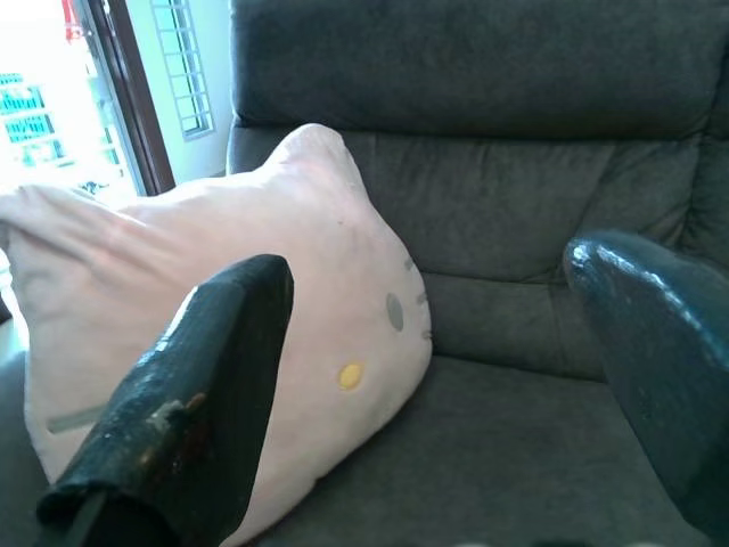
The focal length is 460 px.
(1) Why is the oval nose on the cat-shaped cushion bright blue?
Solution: The oval nose is actually yellow, not blue.
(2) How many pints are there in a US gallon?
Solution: There are eight pints in a US gallon.
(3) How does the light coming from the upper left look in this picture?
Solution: Very bright and overexposed
(4) Looking at this photo, what's the depth of the pillow at [325, 285]? No need to be exact.
Solution: 442 millimetres.
(5) Report the depth value at the point at [644, 253]. No need to be exact.
Solution: 81 millimetres.
(6) What's the depth of the point at [471, 302] in this frame? No need to be exact.
Solution: 641 millimetres.
(7) Measure the straight-line distance from the pillow at [325, 285] to the point at [515, 288]. No need to be exact.
Solution: 306 millimetres.
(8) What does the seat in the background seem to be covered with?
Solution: It seems to be covered in a soft, suede-like fabric.
